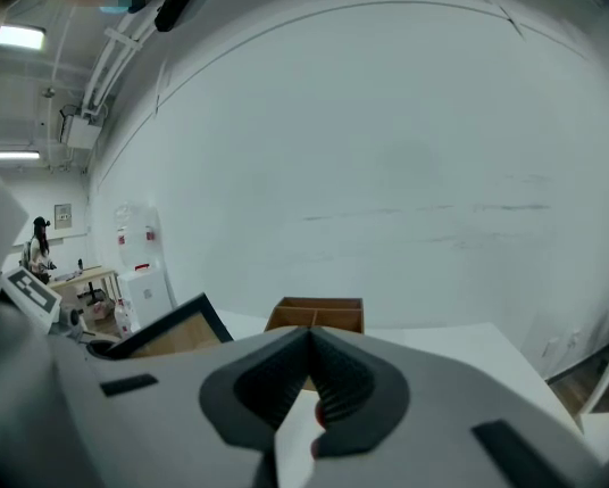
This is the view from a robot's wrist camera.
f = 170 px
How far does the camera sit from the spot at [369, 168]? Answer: 543 mm
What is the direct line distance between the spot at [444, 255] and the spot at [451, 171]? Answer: 290 mm
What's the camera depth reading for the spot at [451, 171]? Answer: 447 mm
